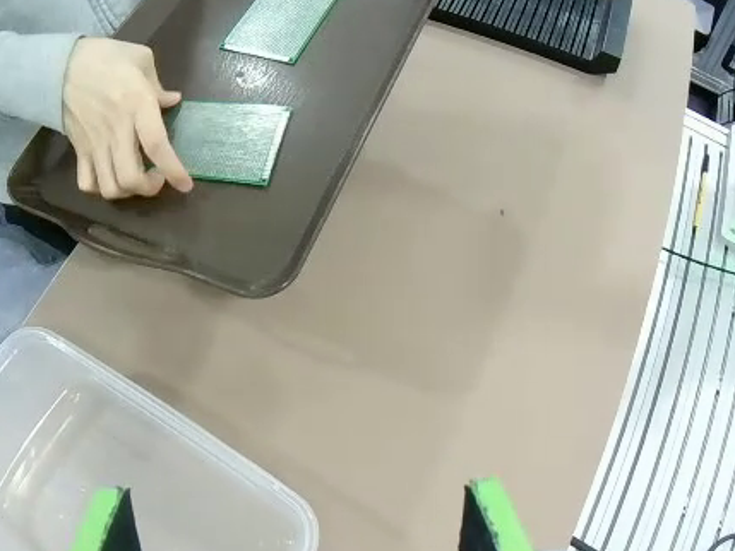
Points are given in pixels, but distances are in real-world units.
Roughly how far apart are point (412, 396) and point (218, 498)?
20.2 centimetres

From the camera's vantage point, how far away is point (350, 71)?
53.6cm

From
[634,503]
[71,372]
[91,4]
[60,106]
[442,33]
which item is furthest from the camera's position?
[442,33]

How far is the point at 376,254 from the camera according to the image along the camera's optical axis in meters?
0.636

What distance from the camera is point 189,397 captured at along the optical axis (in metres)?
0.561

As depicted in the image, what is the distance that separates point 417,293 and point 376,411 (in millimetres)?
128

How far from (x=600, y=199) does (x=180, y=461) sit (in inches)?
20.89

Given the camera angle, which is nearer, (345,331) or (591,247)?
(345,331)

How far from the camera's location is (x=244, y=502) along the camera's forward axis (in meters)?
0.519

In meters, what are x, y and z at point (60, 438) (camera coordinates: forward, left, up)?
(0.536, 0.297, -0.159)

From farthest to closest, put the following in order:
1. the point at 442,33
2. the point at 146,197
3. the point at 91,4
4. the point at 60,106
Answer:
the point at 442,33, the point at 91,4, the point at 146,197, the point at 60,106

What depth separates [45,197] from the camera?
0.496 meters

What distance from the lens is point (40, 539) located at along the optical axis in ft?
1.607

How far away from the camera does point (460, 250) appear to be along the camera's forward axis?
0.641 meters

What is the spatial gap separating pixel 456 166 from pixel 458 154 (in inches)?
0.69

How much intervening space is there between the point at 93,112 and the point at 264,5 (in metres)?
0.236

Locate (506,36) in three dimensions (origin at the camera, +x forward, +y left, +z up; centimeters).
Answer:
(77.7, -19.0, 31.9)

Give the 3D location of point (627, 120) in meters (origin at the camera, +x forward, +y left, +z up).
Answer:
(0.735, -0.337, 0.200)

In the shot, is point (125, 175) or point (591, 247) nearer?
point (125, 175)

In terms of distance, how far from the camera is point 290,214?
468mm

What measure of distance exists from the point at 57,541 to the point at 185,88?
445mm

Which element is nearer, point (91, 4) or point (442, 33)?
point (91, 4)

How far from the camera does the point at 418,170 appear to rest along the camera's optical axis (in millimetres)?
685
